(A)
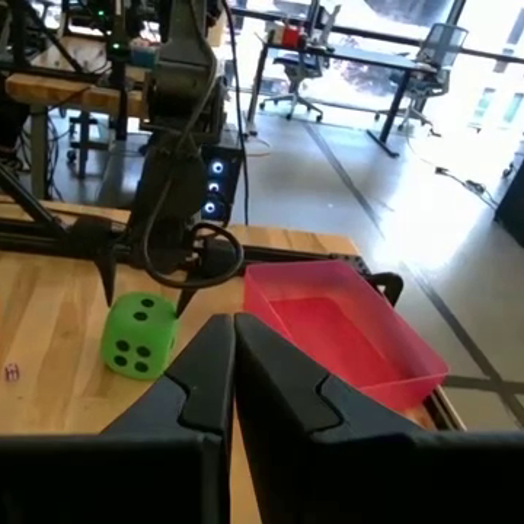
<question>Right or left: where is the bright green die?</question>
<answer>Left.</answer>
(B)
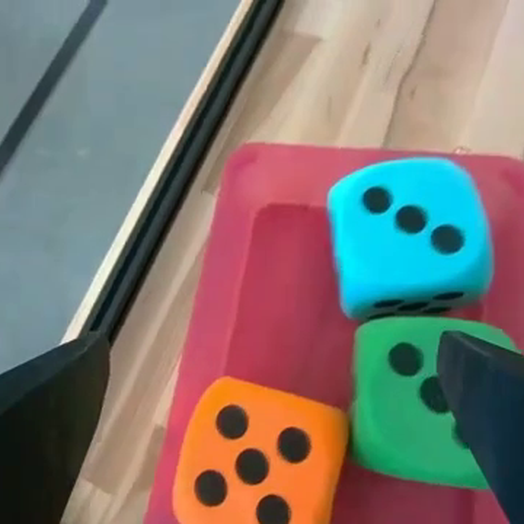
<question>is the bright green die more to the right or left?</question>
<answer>Right.</answer>
